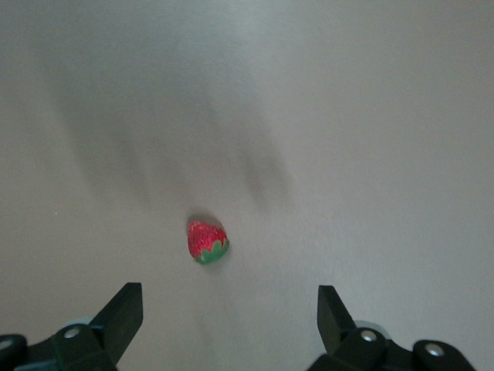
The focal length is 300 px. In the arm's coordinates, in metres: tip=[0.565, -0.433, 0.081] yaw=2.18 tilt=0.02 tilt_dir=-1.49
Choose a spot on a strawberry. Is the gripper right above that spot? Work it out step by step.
Strawberry: at (208, 241)
Where the gripper would land: (238, 255)
Offset right in the image: about -0.020 m
Offset up in the image: about 0.019 m
Image right, in the arm's axes = (cos(yaw), sin(yaw)) = (cos(2.18), sin(2.18)) = (-0.572, 0.820)
Image up, in the arm's axes = (-sin(yaw), cos(yaw)) = (-0.820, -0.572)
Move = offset right * image right + offset up * image up = -0.020 * (-0.572, 0.820) + 0.019 * (-0.820, -0.572) = (-0.004, -0.027) m
New position = tip + move = (0.565, -0.433) + (-0.004, -0.027) = (0.561, -0.460) m
Distance to move = sqrt((-0.004)^2 + (-0.027)^2) = 0.027 m
Lined up (within 0.02 m)? 0.027 >= 0.02, so no
